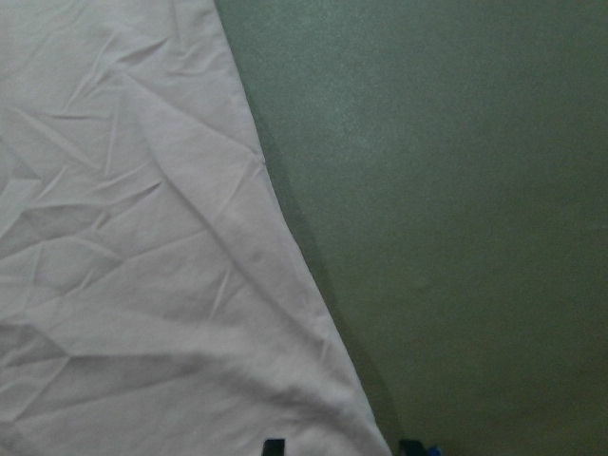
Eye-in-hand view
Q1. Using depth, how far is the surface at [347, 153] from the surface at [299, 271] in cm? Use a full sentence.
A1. As the crow flies, the surface at [347, 153] to the surface at [299, 271] is 5.4 centimetres.

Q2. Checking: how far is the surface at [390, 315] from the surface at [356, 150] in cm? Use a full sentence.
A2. Measured in 3D, the distance from the surface at [390, 315] to the surface at [356, 150] is 7.0 centimetres.

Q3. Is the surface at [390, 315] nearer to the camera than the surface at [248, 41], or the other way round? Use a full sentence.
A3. Looking at the surface at [248, 41] and the surface at [390, 315], what sits nearer the lens is the surface at [390, 315].

